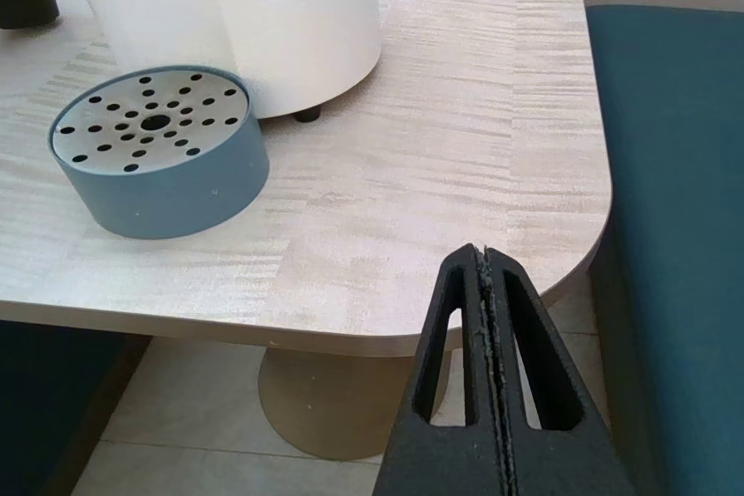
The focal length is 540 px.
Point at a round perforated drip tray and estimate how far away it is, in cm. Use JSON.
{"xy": [152, 119], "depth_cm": 34.0}
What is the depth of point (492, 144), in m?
0.392
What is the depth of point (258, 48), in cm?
35.5
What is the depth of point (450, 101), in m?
0.431
